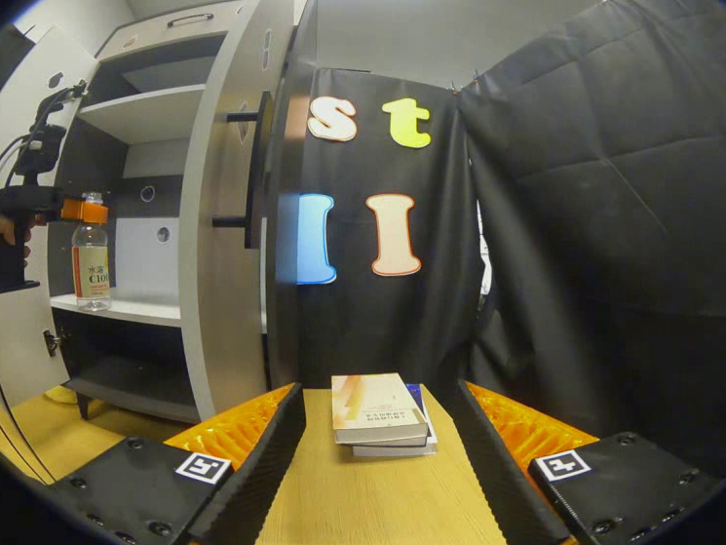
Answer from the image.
How far apart are the cabinet at (162, 189) and point (511, 130) in real space, point to point? Answer in meters. Answer in JSON.
Answer: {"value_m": 1.026}
Roughly how much farther back than point (395, 460) is the cabinet at (162, 189)? Answer in meters. Answer in JSON.
Answer: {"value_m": 0.099}
Of point (313, 477) and point (511, 130), which lies nearer to the camera? Answer in JSON.
Answer: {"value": "point (313, 477)"}
Determine whether point (334, 123) or point (234, 357) is closer to the camera. Answer in JSON.
Answer: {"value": "point (234, 357)"}
How far is point (584, 265) from me, looking through this camera? Answer in meters. Answer in JSON.
Answer: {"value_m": 0.619}
Please give distance of point (334, 123) from point (584, 265). Answer in meters. Answer in JSON.
Answer: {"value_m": 0.900}
need distance point (313, 477) to point (602, 383)
Answer in meters. Answer in JSON.
Answer: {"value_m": 0.699}
Say the depth of point (602, 383). Answer in meters. Answer in JSON.
Answer: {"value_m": 0.552}
